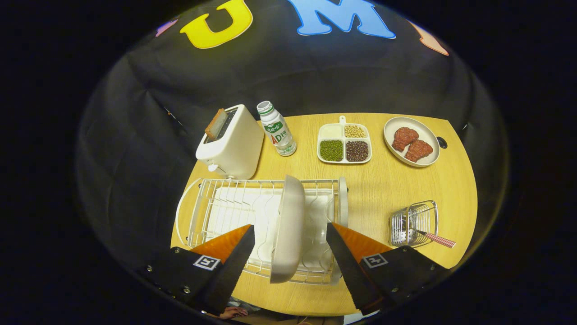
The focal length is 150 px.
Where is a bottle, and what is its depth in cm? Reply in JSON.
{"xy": [276, 128], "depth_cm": 34.6}
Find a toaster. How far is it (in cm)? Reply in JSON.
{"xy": [231, 141], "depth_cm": 32.8}
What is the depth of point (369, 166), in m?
0.369
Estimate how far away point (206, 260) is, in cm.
6.2
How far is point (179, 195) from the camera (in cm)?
69.2
